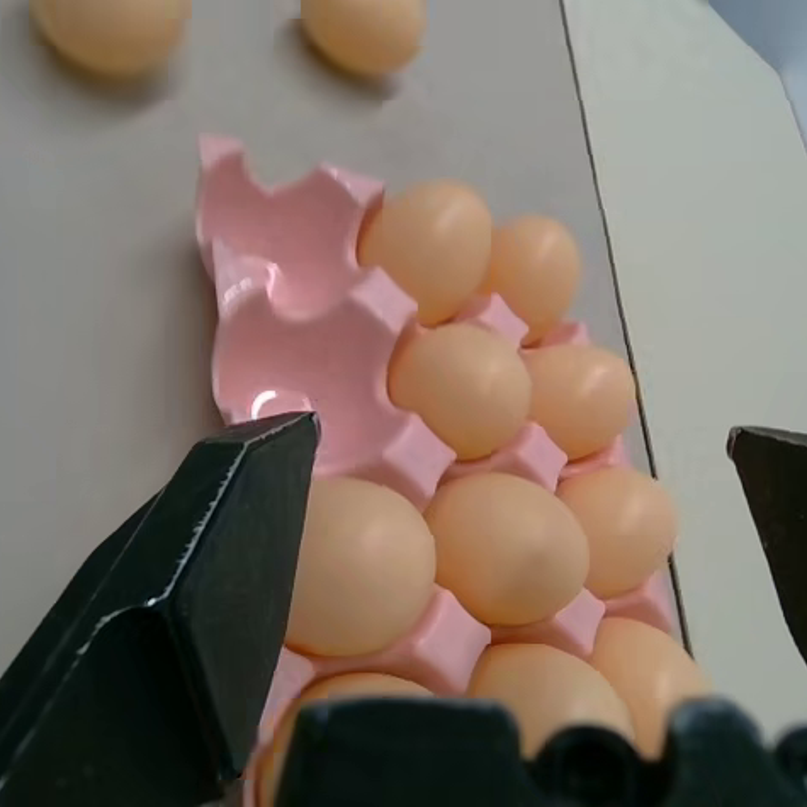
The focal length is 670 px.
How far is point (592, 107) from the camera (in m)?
0.402
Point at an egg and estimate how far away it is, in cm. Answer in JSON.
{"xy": [508, 539], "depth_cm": 16.6}
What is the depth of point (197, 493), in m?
0.067
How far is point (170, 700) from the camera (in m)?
0.060
